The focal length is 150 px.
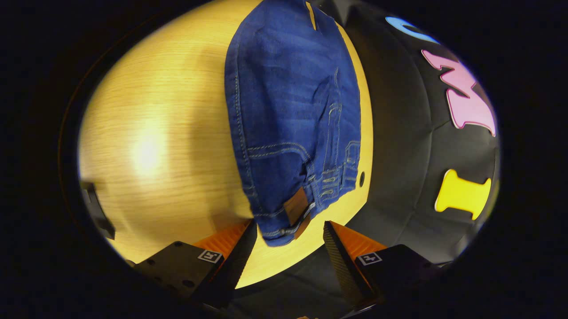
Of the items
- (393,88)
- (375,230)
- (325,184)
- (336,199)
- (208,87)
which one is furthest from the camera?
(375,230)

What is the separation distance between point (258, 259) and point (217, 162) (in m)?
0.151

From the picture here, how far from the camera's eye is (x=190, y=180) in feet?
0.304

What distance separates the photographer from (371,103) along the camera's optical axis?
445 millimetres

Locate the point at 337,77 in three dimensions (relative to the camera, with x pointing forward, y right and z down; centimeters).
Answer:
(19.9, 9.5, -17.4)

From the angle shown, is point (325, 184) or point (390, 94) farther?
point (390, 94)

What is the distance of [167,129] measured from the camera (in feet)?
0.247

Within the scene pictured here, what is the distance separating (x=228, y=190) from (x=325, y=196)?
14.0 centimetres

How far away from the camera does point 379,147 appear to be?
17.81 inches

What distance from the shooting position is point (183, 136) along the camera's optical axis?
86 mm

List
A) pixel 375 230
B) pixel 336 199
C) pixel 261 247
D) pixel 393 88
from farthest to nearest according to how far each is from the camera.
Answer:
pixel 375 230 > pixel 393 88 > pixel 336 199 > pixel 261 247

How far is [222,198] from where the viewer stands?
0.112 meters

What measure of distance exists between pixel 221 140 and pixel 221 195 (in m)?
0.053

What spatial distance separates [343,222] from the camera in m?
0.337

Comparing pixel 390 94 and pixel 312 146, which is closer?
pixel 312 146

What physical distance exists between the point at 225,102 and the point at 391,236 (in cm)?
65.0

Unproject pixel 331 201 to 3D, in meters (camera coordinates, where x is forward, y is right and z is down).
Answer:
(0.219, 0.077, 0.073)

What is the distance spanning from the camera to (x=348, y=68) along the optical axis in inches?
9.63

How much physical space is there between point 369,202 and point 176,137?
0.636 meters

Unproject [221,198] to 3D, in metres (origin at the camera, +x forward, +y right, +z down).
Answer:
(0.112, -0.055, 0.035)

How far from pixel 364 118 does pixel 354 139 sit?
0.588 ft

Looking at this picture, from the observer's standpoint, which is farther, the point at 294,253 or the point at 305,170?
the point at 294,253

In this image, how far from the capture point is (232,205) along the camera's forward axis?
119 millimetres
